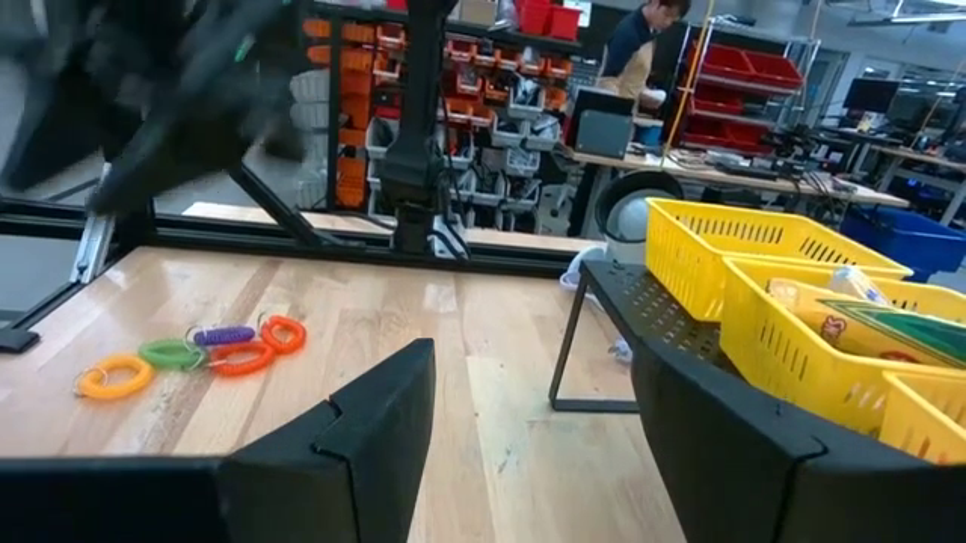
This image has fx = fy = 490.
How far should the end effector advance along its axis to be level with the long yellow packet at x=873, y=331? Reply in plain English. The remaining forward travel before the fingers are even with the long yellow packet at x=873, y=331 is 9.7 cm.
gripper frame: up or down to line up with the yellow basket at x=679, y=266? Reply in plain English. In the gripper frame, the vertical direction toward the yellow basket at x=679, y=266 is down.
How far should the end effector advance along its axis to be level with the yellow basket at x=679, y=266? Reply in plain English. The remaining forward travel before the fingers are even with the yellow basket at x=679, y=266 is 23.1 cm.
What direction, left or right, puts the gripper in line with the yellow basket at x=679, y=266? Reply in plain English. In the photo, the yellow basket at x=679, y=266 is found to the right of the gripper.
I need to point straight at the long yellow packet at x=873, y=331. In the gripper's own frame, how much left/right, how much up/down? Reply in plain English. The sideways and vertical offset from the gripper's axis to the long yellow packet at x=873, y=331 is 16.3 cm to the right and 4.4 cm down.
